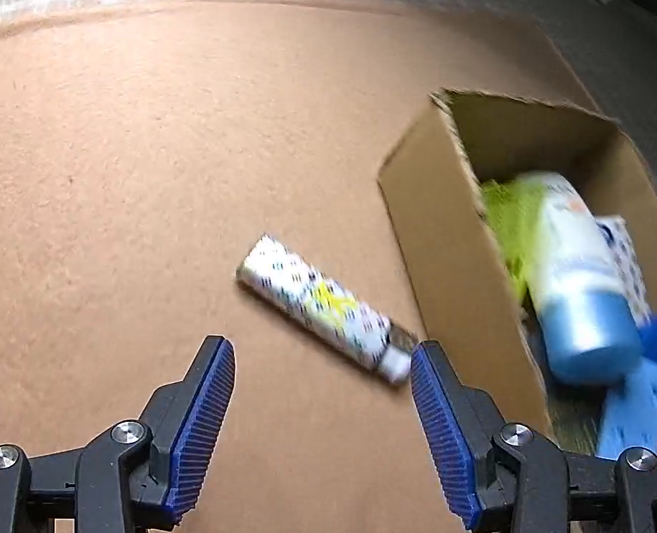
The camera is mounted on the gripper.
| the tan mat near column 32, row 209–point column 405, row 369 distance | 183 mm. |
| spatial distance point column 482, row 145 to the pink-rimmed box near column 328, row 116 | Not in view. |
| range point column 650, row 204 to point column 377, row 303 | 199 mm. |
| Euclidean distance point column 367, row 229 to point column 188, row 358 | 108 mm. |
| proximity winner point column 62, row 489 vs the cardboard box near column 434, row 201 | Point column 62, row 489. |
